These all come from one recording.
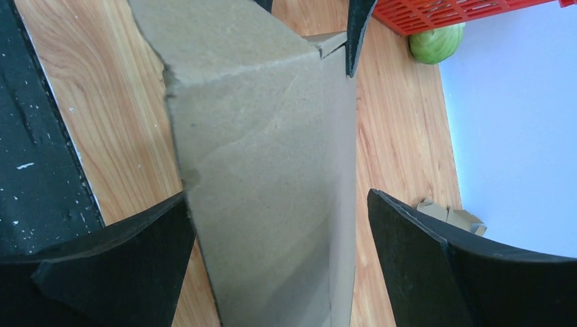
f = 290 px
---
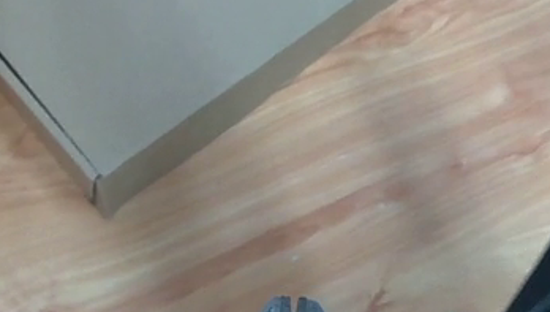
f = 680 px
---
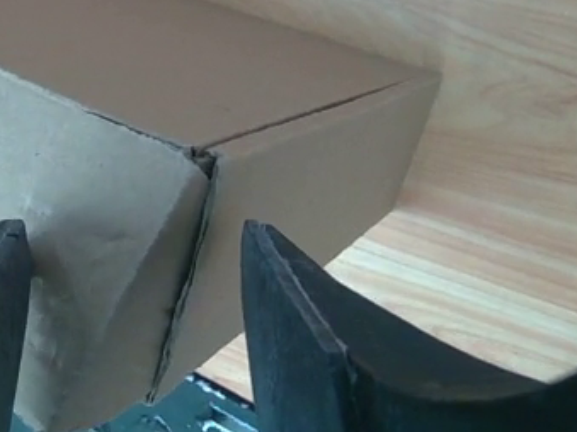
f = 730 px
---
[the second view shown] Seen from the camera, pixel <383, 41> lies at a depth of 47.6 cm.
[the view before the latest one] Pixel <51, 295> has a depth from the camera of 38.0 cm.
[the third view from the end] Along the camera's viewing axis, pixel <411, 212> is 10.8 cm out.
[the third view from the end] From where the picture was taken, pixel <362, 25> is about 16.2 cm away.
